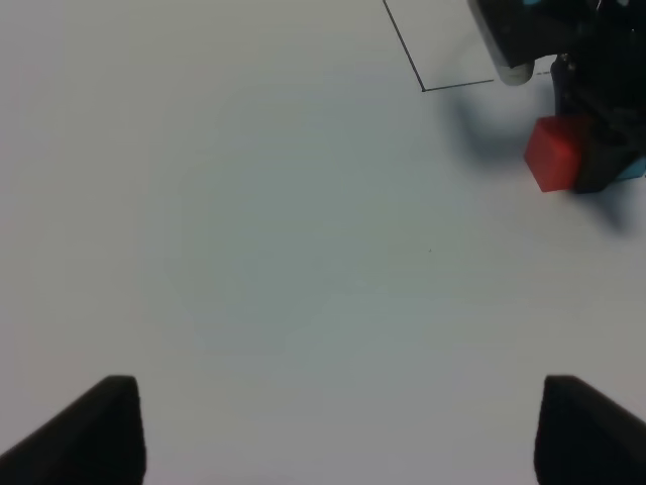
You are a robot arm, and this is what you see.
**Question:** How far away does point column 307, row 421 sit from the point where this was shot, in millimeters? No need to be exact. Don't use digits.
**Answer:** Three hundred forty-four millimetres.

**Question:** Is it point column 124, row 156 or point column 387, row 458 that's farther from the camera?
**Answer:** Point column 124, row 156.

**Question:** How far does the camera sit from point column 169, row 265, in millimeters? No need to be exact. Don't use digits.
**Answer:** Four hundred twenty-five millimetres.

**Question:** How far away does point column 585, row 25 sit from the point where this was shot, in millimeters? No need to be exact. Don't use digits.
**Answer:** Three hundred fifty-one millimetres.

**Question:** Where along the depth axis is point column 516, row 204, counting from the camera, in millimeters? No need to be exact. Don't use digits.
**Answer:** Four hundred forty-five millimetres.

**Question:** Does point column 241, row 154 fall at a range of less than 200 millimetres from the camera?
**Answer:** Nope.

**Question:** What's the 3D distance point column 516, row 204 to point column 241, row 154, in millimeters? No need to be exact. Don't use digits.
**Answer:** Two hundred sixteen millimetres.

